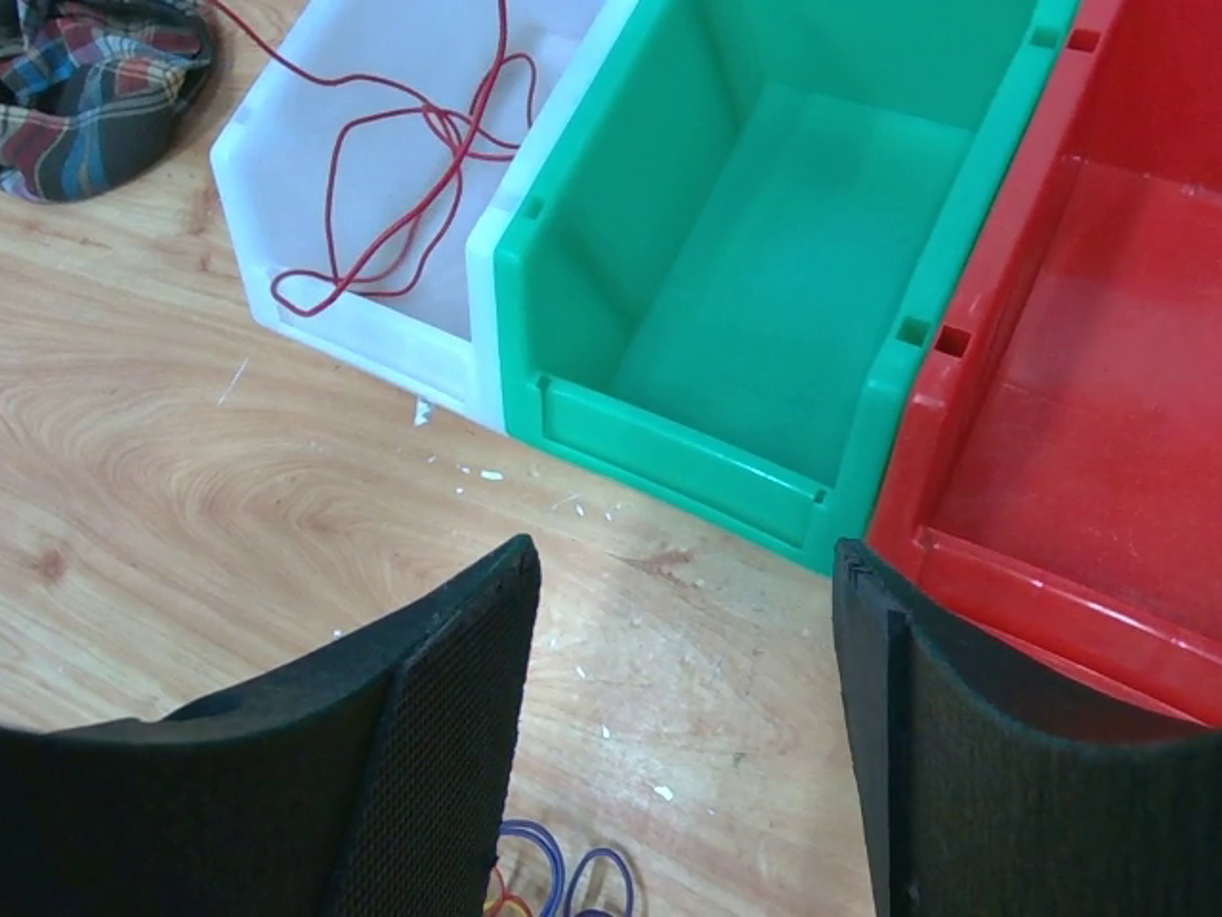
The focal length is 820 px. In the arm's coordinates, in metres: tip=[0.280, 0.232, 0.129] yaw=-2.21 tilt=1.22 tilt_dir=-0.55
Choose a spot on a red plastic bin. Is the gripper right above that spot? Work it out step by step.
Red plastic bin: pixel (1207, 495)
Spot straight below the gripper: (787, 640)
Offset right in the picture ≈ 0.126 m
Offset up in the picture ≈ 0.038 m
Picture right, in the arm's axes = (cos(yaw), sin(yaw)) = (cos(-2.21), sin(-2.21)) = (-0.597, -0.803)
Picture up, in the arm's axes = (-sin(yaw), cos(yaw)) = (0.803, -0.597)
Move = offset right · picture right + offset up · picture up = 0.126 · (-0.597, -0.803) + 0.038 · (0.803, -0.597) = (-0.045, -0.124) m
Goal = tip + move = (0.280, 0.232) + (-0.045, -0.124) = (0.235, 0.108) m
Distance to move = √((-0.045)² + (-0.124)²) = 0.132 m
Lined up (within 0.02 m)? 0.132 ≥ 0.02, so no
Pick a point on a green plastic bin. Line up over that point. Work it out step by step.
Green plastic bin: pixel (736, 243)
Spot straight below the gripper: (787, 640)
Offset right in the picture ≈ -0.014 m
Offset up in the picture ≈ 0.141 m
Picture right, in the arm's axes = (cos(yaw), sin(yaw)) = (cos(-2.21), sin(-2.21)) = (-0.597, -0.803)
Picture up, in the arm's axes = (-sin(yaw), cos(yaw)) = (0.803, -0.597)
Move = offset right · picture right + offset up · picture up = -0.014 · (-0.597, -0.803) + 0.141 · (0.803, -0.597) = (0.122, -0.073) m
Goal = tip + move = (0.280, 0.232) + (0.122, -0.073) = (0.402, 0.159) m
Distance to move = √(0.122² + (-0.073)²) = 0.142 m
Already lined up (within 0.02 m)? 0.142 ≥ 0.02, so no
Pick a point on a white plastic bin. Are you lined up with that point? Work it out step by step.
White plastic bin: pixel (415, 339)
Spot straight below the gripper: (787, 640)
Offset right in the picture ≈ -0.113 m
Offset up in the picture ≈ 0.094 m
Picture right, in the arm's axes = (cos(yaw), sin(yaw)) = (cos(-2.21), sin(-2.21)) = (-0.597, -0.803)
Picture up, in the arm's axes = (-sin(yaw), cos(yaw)) = (0.803, -0.597)
Move = offset right · picture right + offset up · picture up = -0.113 · (-0.597, -0.803) + 0.094 · (0.803, -0.597) = (0.143, 0.035) m
Goal = tip + move = (0.280, 0.232) + (0.143, 0.035) = (0.423, 0.267) m
Distance to move = √(0.143² + 0.035²) = 0.147 m
Lined up (within 0.02 m)? 0.147 ≥ 0.02, so no
